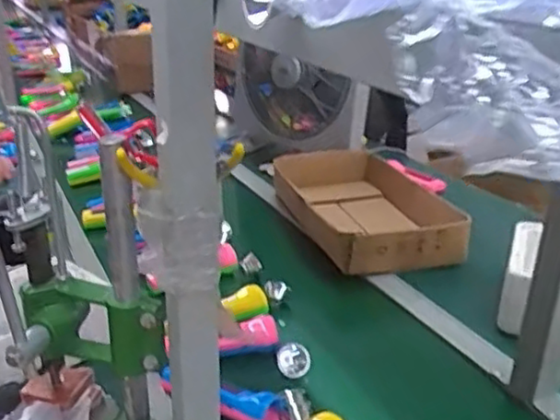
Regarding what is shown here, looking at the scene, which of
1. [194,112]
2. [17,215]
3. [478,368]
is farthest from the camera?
[478,368]

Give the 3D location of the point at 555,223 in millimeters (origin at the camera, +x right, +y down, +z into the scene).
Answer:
(296, 17, 816)

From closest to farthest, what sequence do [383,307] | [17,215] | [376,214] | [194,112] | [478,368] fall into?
[194,112]
[17,215]
[478,368]
[383,307]
[376,214]

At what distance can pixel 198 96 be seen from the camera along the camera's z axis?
0.566 metres

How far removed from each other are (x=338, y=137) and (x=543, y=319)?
819 mm

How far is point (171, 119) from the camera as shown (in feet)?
1.893

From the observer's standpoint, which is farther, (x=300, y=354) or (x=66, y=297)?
(x=300, y=354)

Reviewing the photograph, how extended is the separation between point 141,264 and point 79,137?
1.327m

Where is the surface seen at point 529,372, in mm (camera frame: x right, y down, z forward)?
(294, 199, 879)

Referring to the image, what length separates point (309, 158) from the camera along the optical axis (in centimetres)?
151.8

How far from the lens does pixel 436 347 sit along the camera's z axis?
1.034 meters

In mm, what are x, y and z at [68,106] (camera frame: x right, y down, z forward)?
(-706, -352, 2168)

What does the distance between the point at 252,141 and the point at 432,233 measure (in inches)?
27.50

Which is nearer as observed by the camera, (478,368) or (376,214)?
(478,368)

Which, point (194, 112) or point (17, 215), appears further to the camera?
point (17, 215)

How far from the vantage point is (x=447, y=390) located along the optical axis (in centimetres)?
95.9

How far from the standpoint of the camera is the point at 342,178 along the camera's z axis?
1.524 m

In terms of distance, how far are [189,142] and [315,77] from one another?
105.6 cm

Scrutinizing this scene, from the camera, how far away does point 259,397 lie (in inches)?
31.09

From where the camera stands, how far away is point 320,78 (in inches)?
62.70

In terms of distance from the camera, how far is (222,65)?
1957 millimetres

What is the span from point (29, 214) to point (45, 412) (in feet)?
0.821
